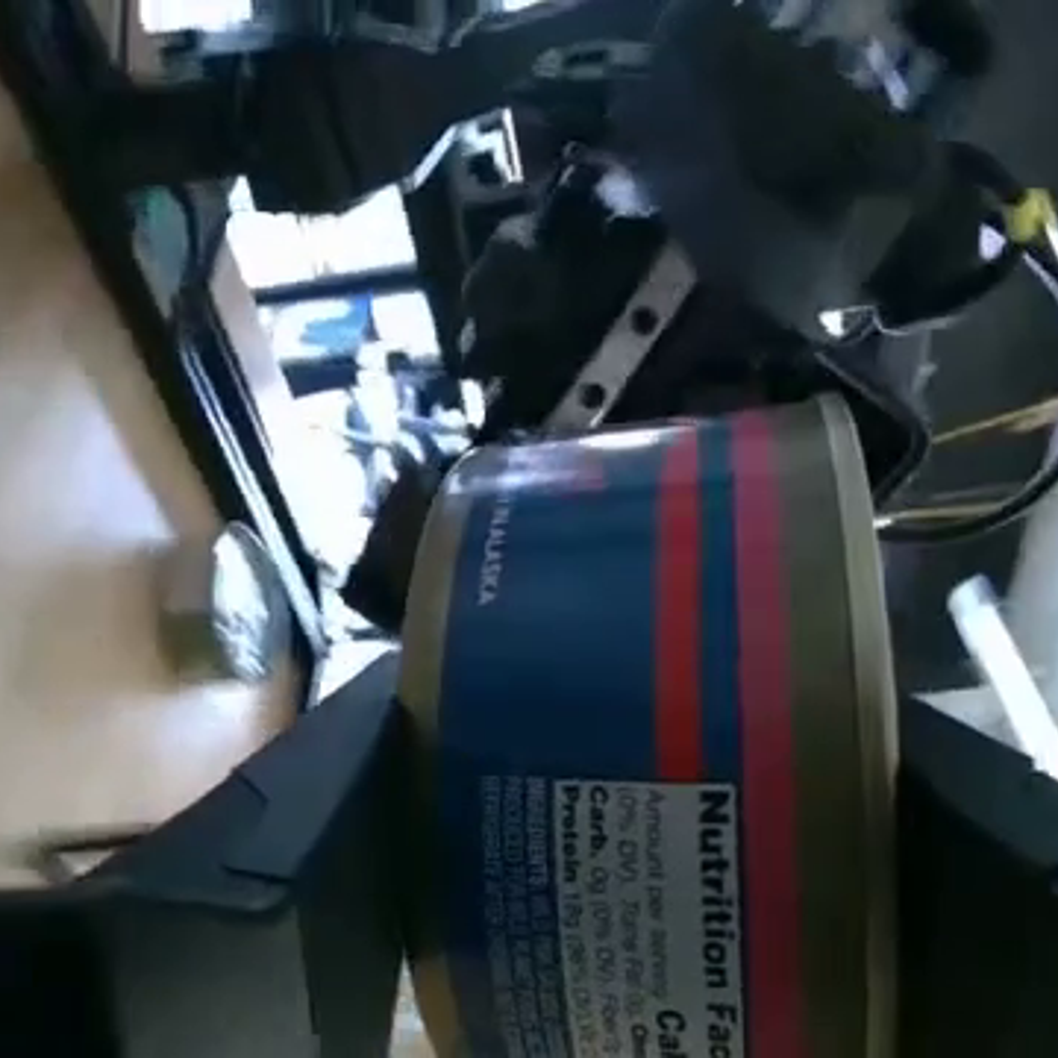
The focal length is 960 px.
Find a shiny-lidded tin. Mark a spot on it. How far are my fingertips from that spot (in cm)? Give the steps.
Where the fingertips would meet: pixel (622, 694), depth ≈ 10.9 cm
Shiny-lidded tin: pixel (648, 689), depth ≈ 8.3 cm
Ahead = object depth - fingertip depth = 8.3 - 10.9 = -2.6 cm
Right of the fingertips ≈ 0.0 cm
Down from the fingertips ≈ -0.5 cm
Distance = √(ahead² + right² + down²) = √((-2.6)² + 0.0² + (-0.5)²) = 2.6 cm
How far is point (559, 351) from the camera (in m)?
0.22
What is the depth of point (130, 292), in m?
0.48
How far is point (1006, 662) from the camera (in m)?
3.96
